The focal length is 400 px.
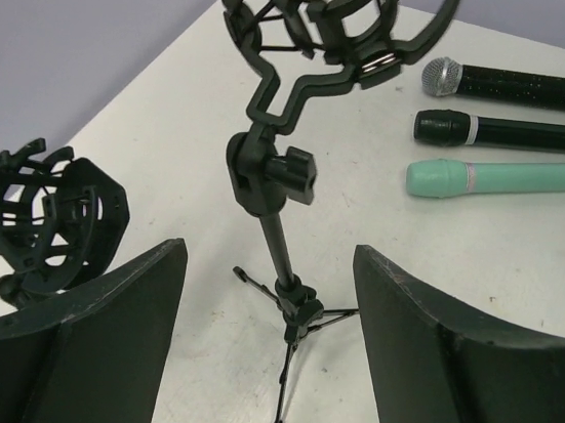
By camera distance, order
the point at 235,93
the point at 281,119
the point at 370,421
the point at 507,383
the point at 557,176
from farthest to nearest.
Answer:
1. the point at 235,93
2. the point at 557,176
3. the point at 370,421
4. the point at 281,119
5. the point at 507,383

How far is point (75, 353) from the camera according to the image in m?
0.073

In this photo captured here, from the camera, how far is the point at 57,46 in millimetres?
528

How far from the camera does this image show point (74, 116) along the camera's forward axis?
1.957 feet

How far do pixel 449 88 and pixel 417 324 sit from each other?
52.7cm

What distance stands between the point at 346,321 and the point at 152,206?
11.13 inches

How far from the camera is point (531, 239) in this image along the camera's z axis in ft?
1.475

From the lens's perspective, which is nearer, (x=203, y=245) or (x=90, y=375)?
(x=90, y=375)

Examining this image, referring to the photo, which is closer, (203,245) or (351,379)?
(351,379)

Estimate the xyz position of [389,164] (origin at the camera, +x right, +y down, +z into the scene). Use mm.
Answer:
(137, -60, 517)

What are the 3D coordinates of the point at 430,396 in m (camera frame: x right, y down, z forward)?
(0.026, 0.033, 0.072)

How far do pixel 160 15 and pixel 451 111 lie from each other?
0.484 m

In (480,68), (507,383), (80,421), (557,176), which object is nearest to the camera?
(507,383)

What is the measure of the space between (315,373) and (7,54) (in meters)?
0.514

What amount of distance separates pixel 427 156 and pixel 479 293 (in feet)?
0.602

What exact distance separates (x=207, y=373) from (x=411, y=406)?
1.217 feet

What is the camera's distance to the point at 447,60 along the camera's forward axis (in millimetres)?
528

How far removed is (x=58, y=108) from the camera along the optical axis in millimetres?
569

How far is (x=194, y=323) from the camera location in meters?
0.442

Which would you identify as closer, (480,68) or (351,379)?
(351,379)

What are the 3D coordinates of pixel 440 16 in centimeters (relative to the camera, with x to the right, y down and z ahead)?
(5.9, -7.2, 14.7)

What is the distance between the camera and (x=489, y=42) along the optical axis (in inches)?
23.92

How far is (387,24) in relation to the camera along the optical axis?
0.473 ft
